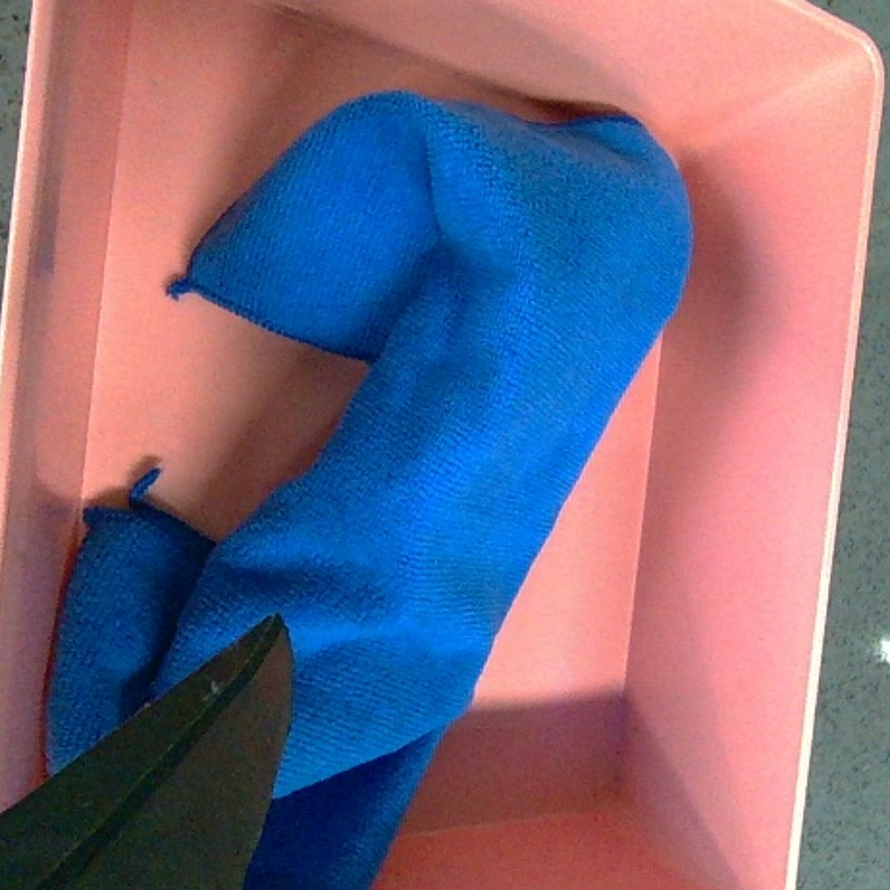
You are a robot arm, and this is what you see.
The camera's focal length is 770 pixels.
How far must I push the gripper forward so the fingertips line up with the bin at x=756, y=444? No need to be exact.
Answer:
19 cm
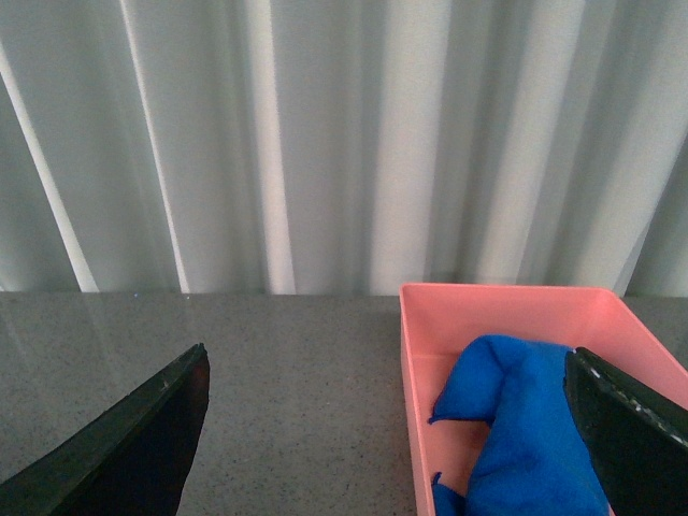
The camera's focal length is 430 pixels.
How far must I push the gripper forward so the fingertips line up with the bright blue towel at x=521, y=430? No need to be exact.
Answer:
17 cm
